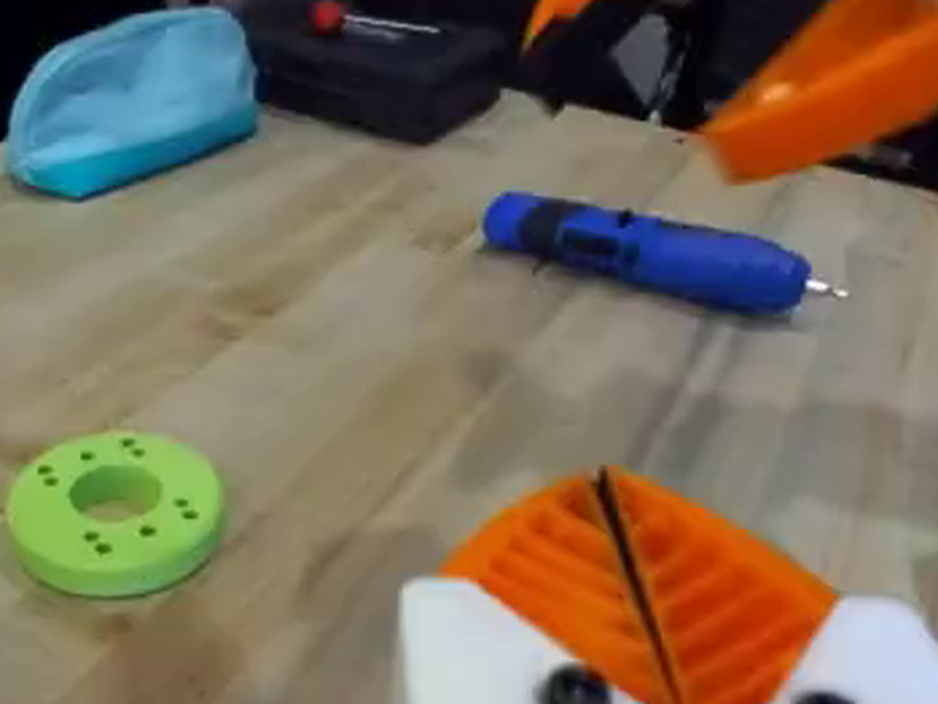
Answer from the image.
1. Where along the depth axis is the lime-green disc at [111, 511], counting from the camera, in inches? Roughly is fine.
17 in
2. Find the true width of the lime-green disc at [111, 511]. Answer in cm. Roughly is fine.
9 cm
